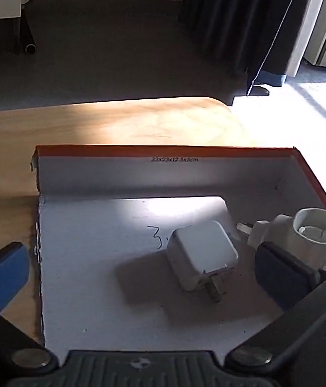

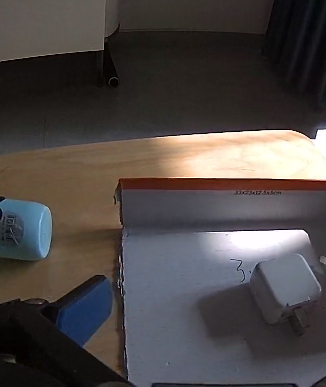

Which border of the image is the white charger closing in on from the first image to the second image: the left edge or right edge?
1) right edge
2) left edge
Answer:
1
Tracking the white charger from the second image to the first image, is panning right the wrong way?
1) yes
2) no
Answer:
1
